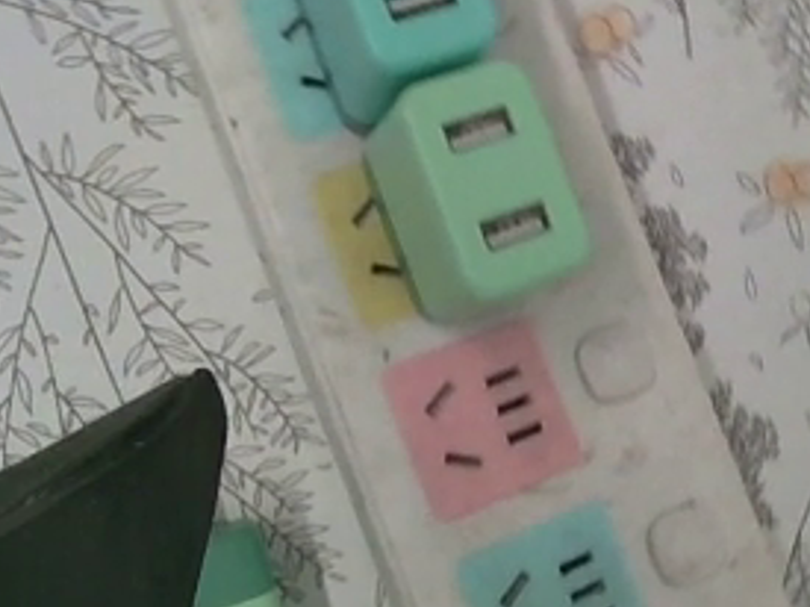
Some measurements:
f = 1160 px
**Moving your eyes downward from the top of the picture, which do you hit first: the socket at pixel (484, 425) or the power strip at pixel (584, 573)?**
the socket

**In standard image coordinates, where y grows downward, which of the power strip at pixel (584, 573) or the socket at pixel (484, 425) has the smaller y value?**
the socket

